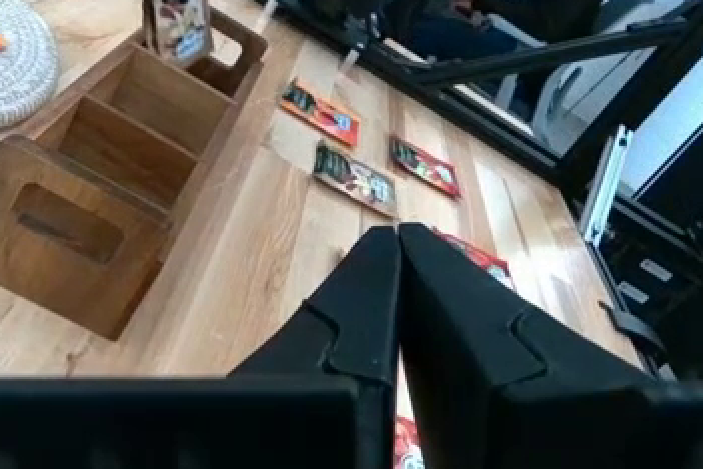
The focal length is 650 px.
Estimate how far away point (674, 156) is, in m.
2.997
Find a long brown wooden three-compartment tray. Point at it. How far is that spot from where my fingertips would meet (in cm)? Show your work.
Where the fingertips would meet: pixel (402, 257), depth ≈ 11.0 cm
Long brown wooden three-compartment tray: pixel (82, 194), depth ≈ 23.7 cm
Forward = object depth - fingertip depth = 23.7 - 11.0 = 12.7 cm
Right of the fingertips ≈ -10.5 cm
Down from the fingertips ≈ -0.1 cm
Distance = √(forward² + right² + down²) = √(12.7² + (-10.5)² + (-0.1)²) = 16.5 cm
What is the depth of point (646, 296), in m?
0.862
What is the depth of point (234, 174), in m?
0.423
